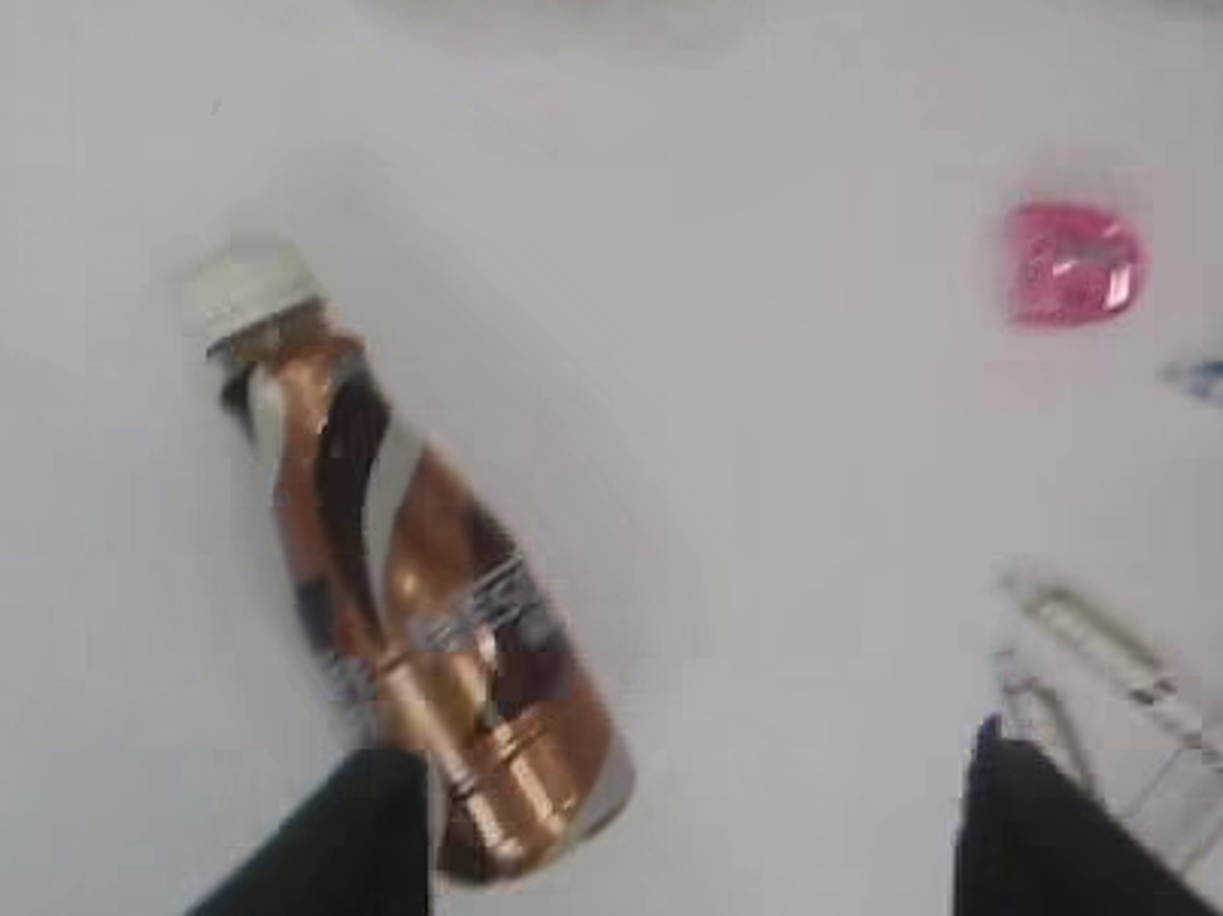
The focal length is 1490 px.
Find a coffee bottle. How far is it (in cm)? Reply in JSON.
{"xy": [411, 614], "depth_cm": 34.1}
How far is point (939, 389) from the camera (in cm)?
44.0
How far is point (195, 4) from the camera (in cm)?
38.2
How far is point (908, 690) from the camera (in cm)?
43.8
